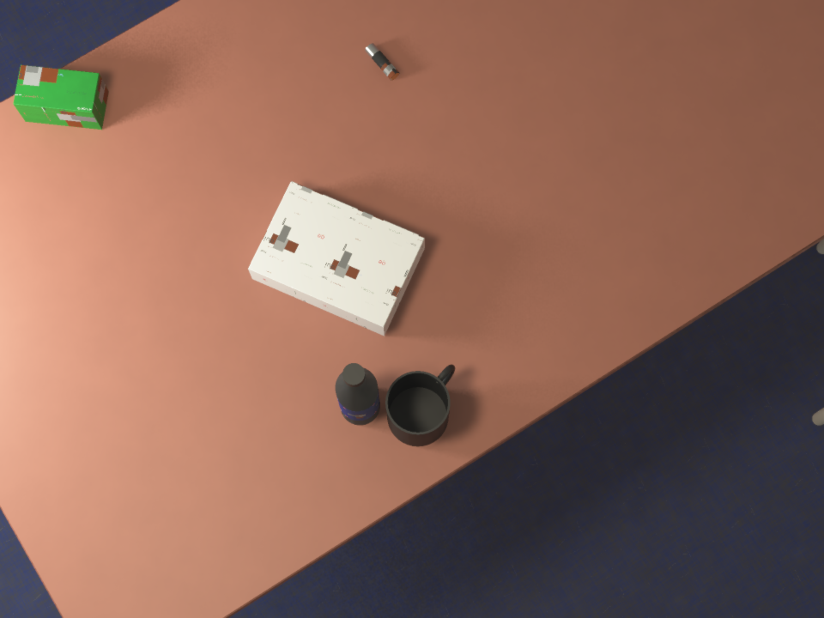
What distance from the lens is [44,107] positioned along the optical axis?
7.276ft

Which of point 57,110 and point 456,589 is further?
point 456,589

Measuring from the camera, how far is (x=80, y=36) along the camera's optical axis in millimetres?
3314

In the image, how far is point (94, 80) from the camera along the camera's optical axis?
2.227 metres

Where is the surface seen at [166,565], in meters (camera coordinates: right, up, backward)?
(-0.356, -0.373, -2.117)

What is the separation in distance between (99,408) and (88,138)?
432 mm

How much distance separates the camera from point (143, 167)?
7.444 feet

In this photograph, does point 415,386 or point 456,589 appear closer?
point 415,386

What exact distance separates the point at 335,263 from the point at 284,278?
3.08 inches

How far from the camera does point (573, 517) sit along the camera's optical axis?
303.9 cm

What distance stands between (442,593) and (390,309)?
3.403 ft

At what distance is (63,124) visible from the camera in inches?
89.70

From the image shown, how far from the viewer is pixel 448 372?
2093 millimetres

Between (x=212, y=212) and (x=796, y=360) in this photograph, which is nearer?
(x=212, y=212)

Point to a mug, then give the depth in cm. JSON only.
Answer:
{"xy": [419, 406], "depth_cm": 216.9}

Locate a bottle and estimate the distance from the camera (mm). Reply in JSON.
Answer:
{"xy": [358, 395], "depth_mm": 2004}

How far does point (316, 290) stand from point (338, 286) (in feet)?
0.110

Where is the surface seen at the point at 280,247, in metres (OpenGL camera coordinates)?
(-0.197, 0.092, -2.175)

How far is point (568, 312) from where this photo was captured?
7.245 ft
